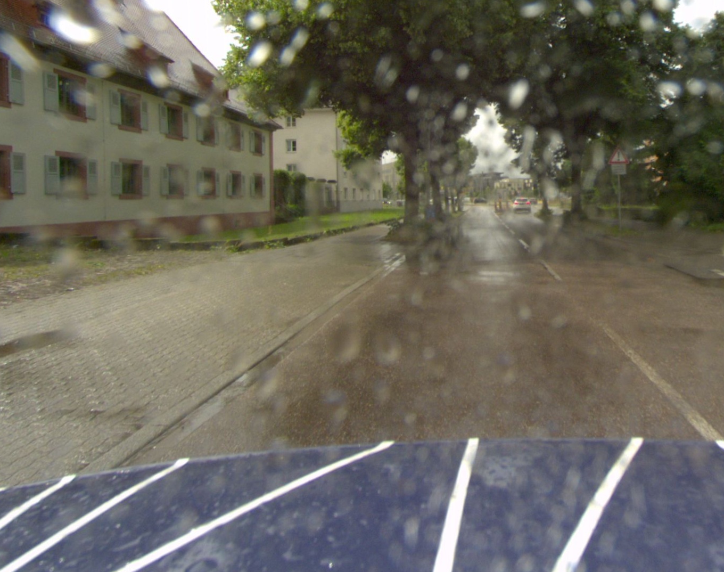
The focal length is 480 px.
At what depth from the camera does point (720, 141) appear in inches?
675

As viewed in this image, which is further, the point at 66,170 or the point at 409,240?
the point at 66,170

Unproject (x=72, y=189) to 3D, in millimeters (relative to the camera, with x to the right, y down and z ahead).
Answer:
(-10616, -3890, 21197)

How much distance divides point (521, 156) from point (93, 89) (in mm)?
29650

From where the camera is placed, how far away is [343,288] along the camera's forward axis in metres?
9.23

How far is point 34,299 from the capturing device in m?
8.96

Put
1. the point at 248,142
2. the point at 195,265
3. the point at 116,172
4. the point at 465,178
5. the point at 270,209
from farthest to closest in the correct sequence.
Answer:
the point at 465,178
the point at 270,209
the point at 248,142
the point at 116,172
the point at 195,265

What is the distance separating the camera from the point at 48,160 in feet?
64.3

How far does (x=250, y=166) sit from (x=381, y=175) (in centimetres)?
4279

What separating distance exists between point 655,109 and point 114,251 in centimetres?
2710

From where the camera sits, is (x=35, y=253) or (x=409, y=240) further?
(x=409, y=240)

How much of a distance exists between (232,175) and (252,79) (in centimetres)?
1775

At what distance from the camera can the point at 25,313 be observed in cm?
795

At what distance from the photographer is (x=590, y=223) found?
21.4 metres

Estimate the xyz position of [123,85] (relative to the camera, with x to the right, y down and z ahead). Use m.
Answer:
(-9.90, -8.72, 22.54)

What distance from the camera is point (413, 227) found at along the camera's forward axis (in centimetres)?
1938

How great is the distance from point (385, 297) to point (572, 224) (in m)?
19.5

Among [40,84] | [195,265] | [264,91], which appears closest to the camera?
[195,265]

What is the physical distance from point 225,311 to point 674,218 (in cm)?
2068

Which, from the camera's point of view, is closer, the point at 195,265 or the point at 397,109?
the point at 195,265

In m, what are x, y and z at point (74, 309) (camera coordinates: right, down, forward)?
(-3.91, 0.22, 8.25)

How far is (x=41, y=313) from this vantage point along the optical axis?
797 centimetres

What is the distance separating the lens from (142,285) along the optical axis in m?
10.0
